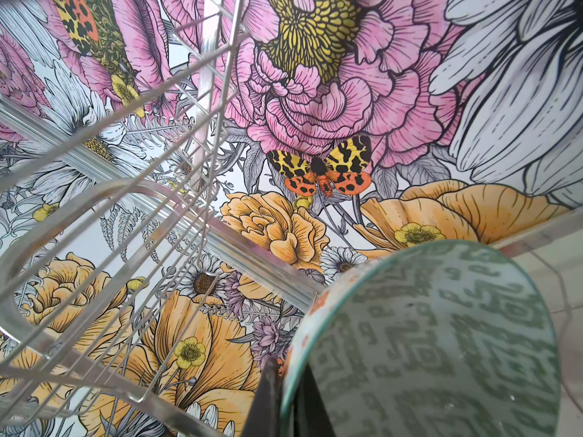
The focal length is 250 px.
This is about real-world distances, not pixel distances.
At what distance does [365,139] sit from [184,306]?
0.50 m

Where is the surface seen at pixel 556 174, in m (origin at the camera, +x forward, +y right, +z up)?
(0.240, 0.251, 0.039)

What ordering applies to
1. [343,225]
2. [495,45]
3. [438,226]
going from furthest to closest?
[343,225] → [438,226] → [495,45]

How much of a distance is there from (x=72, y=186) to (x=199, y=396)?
1.755 feet

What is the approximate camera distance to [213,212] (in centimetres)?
56.5

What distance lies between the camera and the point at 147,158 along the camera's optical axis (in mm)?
524

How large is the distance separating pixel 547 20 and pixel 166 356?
66.8 centimetres

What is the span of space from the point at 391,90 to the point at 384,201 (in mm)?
140

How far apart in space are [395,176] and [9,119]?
0.84m

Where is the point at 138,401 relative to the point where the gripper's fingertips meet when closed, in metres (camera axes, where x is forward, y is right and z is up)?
(0.087, -0.114, -0.076)

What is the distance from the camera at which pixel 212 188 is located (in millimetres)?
498

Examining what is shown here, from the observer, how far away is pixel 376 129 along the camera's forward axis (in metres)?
0.28

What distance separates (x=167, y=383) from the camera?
0.47 meters

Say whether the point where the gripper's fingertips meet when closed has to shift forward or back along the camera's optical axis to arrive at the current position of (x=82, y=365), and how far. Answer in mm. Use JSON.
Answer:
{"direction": "forward", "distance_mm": 86}

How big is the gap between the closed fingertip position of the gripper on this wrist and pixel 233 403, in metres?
0.52

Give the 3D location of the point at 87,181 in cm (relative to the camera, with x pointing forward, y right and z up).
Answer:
(58.6, -49.5, 8.2)

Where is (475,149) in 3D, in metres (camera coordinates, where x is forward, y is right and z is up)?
(0.255, 0.185, 0.064)

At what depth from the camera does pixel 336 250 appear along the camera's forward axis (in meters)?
0.47

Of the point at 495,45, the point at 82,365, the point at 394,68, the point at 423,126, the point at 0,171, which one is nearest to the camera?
the point at 82,365

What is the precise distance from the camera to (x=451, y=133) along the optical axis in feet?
0.83

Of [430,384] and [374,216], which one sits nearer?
[430,384]

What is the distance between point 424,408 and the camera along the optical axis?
12.3cm

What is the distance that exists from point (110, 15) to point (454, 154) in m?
0.45

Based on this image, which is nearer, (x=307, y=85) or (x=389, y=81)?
(x=389, y=81)

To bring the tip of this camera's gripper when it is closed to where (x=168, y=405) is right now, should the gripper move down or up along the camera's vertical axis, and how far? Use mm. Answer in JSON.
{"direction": "down", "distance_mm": 87}

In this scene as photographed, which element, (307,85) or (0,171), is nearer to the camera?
(307,85)

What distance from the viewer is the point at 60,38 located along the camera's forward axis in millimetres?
392
